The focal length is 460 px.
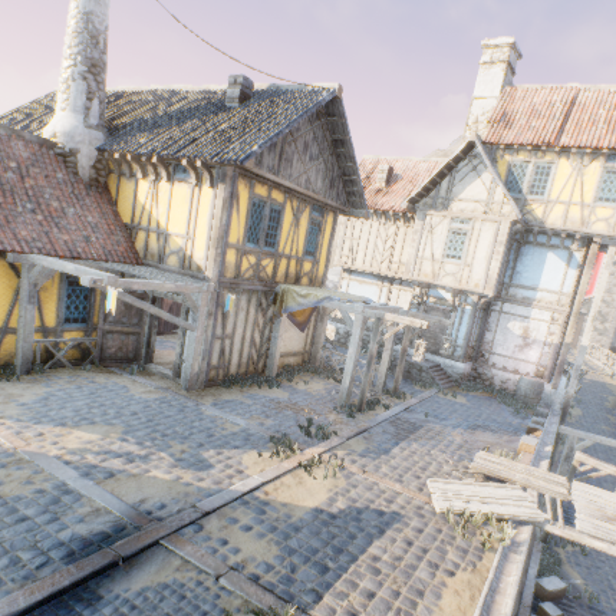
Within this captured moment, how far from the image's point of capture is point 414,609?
17.7 ft

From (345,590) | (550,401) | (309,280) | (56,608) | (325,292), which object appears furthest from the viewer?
(550,401)

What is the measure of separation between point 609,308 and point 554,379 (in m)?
35.9

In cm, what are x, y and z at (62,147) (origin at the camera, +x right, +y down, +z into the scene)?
(-665, -433, 1345)

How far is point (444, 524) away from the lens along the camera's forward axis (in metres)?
7.55

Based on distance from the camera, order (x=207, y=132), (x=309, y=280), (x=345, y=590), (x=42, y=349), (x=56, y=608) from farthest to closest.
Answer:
(x=309, y=280)
(x=207, y=132)
(x=42, y=349)
(x=345, y=590)
(x=56, y=608)

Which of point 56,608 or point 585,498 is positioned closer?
point 56,608

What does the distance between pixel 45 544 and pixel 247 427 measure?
5.20m

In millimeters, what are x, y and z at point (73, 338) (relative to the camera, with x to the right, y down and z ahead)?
(-6141, 845, 12539)

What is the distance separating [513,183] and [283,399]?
42.6ft

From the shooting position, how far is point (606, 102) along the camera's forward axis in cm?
1817

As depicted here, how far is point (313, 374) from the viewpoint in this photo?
16648 mm

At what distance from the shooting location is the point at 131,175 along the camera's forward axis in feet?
45.2

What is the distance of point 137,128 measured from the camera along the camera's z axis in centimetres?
1442

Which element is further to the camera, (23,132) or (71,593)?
(23,132)

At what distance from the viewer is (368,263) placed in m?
23.1

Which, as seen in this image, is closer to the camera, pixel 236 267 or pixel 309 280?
pixel 236 267

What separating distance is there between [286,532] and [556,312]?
15.6m

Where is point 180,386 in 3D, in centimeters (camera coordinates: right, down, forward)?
(-343, 218, 1259)

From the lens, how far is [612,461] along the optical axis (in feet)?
64.7

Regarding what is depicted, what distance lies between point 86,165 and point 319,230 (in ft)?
23.4

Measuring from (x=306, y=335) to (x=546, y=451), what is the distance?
28.5ft

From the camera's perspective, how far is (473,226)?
18.8 meters
